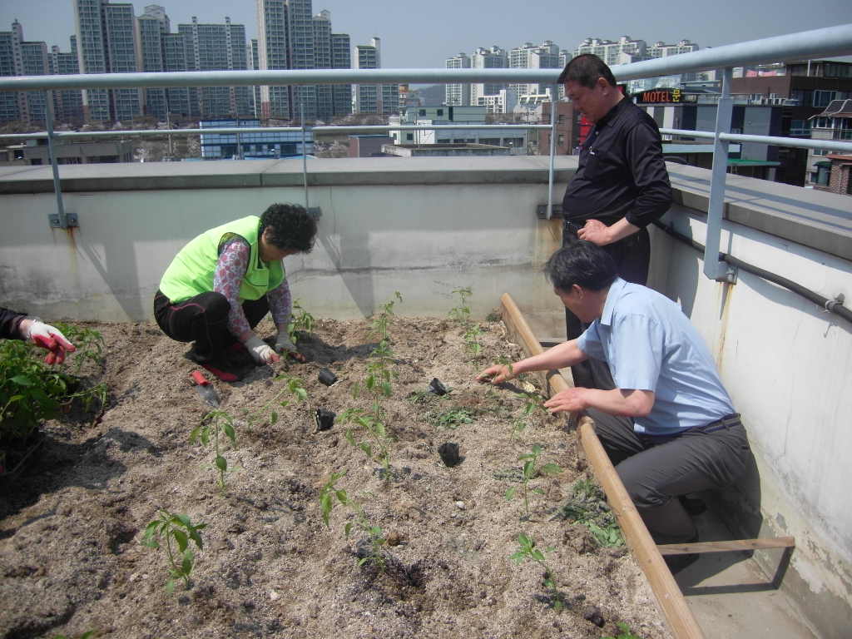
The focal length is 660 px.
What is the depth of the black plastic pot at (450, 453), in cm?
269.7
